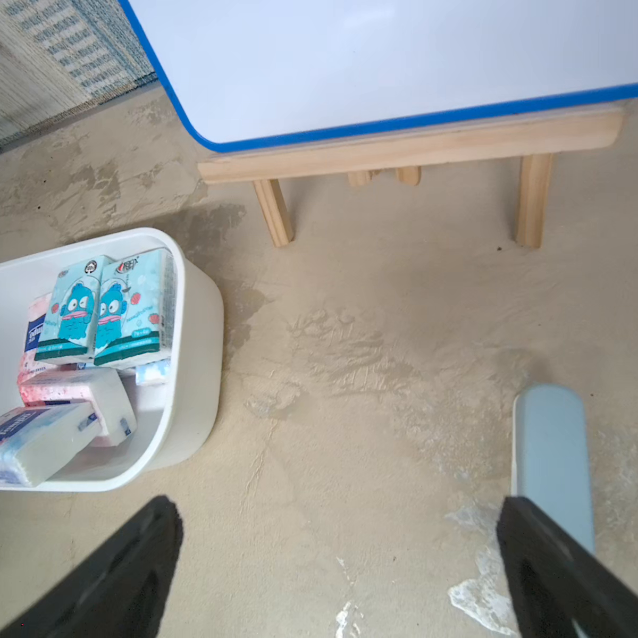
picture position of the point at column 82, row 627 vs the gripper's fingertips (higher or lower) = lower
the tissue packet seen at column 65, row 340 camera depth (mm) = 268
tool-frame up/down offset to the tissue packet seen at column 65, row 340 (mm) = down 47
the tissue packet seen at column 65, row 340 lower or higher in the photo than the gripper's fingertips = higher
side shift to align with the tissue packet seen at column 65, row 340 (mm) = left 206
